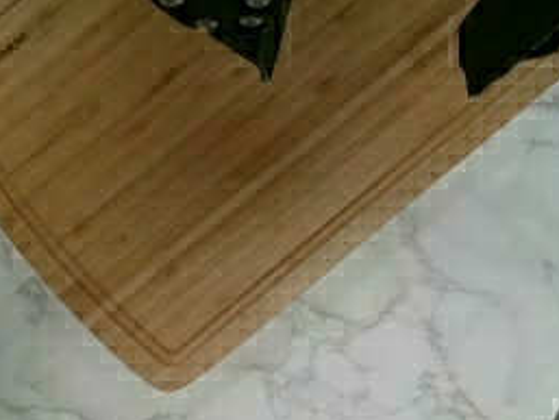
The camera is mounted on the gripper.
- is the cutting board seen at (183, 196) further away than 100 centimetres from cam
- no
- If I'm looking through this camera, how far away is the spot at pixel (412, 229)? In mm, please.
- 452 millimetres
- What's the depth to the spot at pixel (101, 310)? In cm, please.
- 43 centimetres
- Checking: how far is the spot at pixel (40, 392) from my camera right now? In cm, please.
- 45 centimetres
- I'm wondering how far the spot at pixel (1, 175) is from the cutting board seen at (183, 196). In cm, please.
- 13 centimetres
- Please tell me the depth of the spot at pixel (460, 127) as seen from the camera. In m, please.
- 0.45 metres
